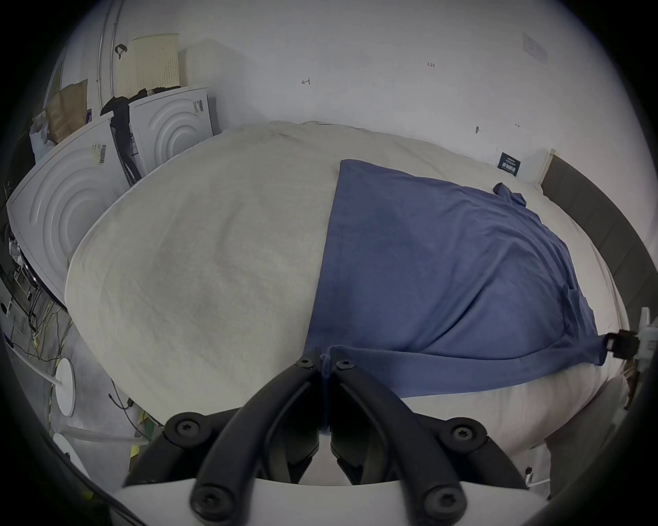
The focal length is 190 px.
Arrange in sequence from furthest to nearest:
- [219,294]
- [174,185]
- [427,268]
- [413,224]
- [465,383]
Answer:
[174,185] > [413,224] > [427,268] > [219,294] > [465,383]

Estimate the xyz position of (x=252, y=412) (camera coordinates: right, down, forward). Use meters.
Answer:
(-0.026, 0.050, 0.050)

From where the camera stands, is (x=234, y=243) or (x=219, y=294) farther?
(x=234, y=243)

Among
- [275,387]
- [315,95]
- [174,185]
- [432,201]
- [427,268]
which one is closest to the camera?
[275,387]

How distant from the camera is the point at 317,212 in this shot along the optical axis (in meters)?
0.28

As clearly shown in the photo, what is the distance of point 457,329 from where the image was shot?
0.17m

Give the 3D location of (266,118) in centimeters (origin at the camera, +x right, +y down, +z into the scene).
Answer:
(-37.5, -87.5, 91.9)

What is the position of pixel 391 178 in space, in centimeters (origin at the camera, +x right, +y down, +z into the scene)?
(12.4, -17.1, 35.3)

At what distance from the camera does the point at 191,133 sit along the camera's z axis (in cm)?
73.0

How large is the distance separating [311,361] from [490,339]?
0.657 feet

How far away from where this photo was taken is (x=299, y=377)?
0.08 metres

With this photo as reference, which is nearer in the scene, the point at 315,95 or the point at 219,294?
the point at 219,294

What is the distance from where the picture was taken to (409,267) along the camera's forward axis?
0.707ft

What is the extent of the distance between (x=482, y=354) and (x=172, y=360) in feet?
1.02

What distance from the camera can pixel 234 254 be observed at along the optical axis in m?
0.22

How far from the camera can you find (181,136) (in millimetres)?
672

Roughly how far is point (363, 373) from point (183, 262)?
25.1 cm

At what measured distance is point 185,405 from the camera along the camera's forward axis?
0.11 m

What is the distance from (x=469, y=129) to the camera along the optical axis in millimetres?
724

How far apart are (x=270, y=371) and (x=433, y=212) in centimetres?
32.4

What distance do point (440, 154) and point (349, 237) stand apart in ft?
2.38

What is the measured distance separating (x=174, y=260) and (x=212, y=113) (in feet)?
4.38

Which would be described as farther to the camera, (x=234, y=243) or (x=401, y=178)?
(x=401, y=178)
